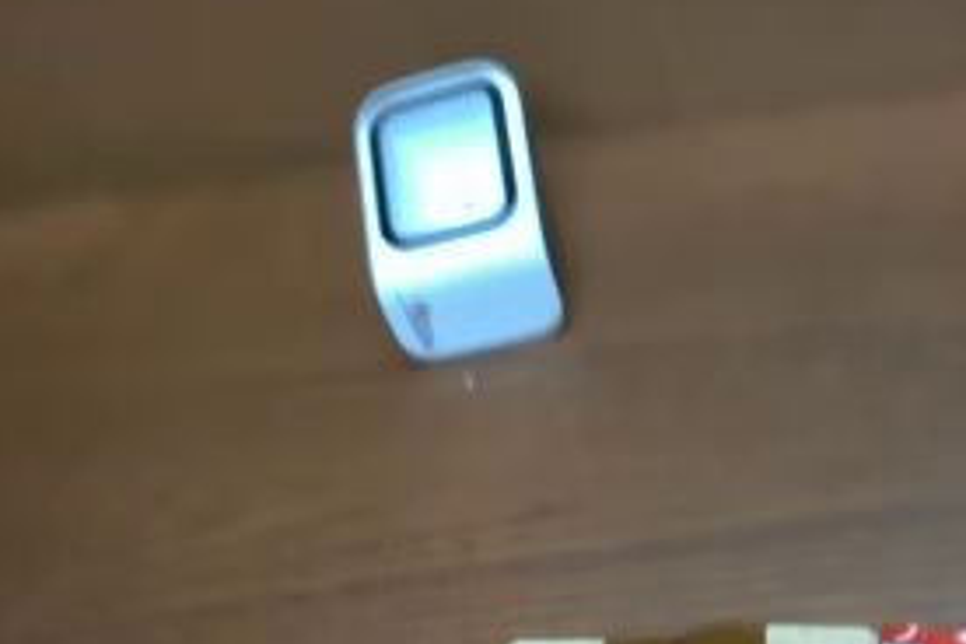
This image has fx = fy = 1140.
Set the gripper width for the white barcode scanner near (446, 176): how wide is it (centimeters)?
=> 9.0
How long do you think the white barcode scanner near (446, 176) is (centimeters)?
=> 14.3
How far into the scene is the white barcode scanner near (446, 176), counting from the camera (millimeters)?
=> 563
